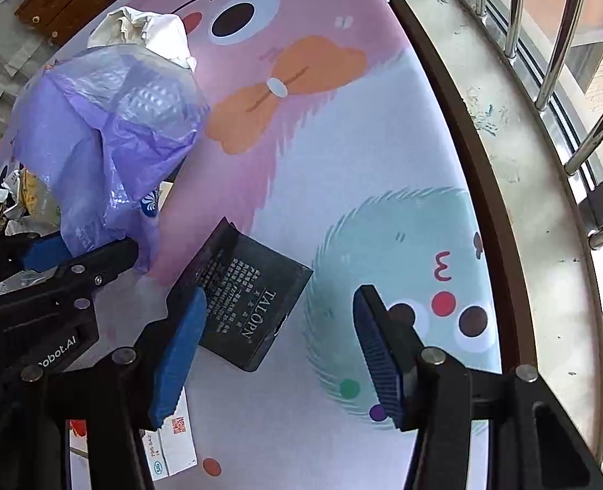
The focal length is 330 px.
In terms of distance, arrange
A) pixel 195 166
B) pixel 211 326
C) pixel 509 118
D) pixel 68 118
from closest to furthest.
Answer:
1. pixel 68 118
2. pixel 211 326
3. pixel 195 166
4. pixel 509 118

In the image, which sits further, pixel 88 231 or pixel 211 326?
pixel 211 326

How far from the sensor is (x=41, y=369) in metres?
0.064

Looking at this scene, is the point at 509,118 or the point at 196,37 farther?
the point at 509,118

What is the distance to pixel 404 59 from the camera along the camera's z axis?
0.564 feet

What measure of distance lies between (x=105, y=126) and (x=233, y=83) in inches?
4.61

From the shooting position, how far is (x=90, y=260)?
12.0cm

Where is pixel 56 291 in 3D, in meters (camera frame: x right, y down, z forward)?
(-0.086, 0.020, 0.095)

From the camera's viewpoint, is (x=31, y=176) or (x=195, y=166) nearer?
(x=195, y=166)

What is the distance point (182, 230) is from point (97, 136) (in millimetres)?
86

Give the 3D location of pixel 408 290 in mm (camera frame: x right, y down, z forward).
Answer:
(50, 22, 150)

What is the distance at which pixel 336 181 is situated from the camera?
0.173 m

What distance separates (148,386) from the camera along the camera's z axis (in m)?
0.070

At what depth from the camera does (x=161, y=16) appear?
192 millimetres

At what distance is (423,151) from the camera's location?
159mm

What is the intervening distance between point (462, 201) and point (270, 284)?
10.2 centimetres

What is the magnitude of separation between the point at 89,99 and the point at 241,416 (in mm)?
179

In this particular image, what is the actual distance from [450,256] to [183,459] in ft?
0.591

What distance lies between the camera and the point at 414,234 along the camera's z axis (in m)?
0.154

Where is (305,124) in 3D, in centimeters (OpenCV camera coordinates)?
(0.3, -7.0, 18.7)

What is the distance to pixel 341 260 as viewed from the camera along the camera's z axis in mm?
164

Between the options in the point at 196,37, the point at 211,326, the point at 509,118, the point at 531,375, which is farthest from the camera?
the point at 509,118

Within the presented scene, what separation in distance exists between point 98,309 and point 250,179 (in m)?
0.156
